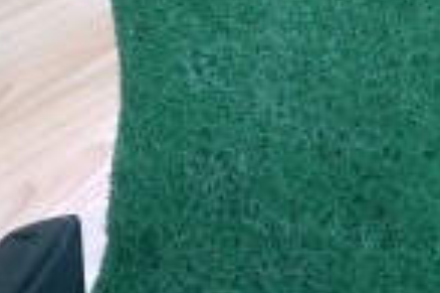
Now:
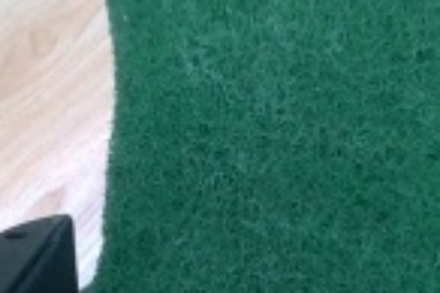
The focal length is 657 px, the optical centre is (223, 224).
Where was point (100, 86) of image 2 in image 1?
hidden
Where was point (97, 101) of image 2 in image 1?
hidden
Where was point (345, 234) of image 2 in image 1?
moved
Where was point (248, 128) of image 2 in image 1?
moved
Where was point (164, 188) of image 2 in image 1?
moved
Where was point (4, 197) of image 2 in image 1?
hidden
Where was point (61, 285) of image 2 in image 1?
on the gripper
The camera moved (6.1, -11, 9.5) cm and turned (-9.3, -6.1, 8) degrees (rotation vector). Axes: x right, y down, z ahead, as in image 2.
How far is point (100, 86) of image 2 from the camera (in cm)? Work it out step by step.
Same point in image 1: hidden, so can't triangulate
Estimated depth ≈ 25.7 cm
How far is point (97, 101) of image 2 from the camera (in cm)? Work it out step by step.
Same point in image 1: hidden, so can't triangulate
Estimated depth ≈ 25.4 cm
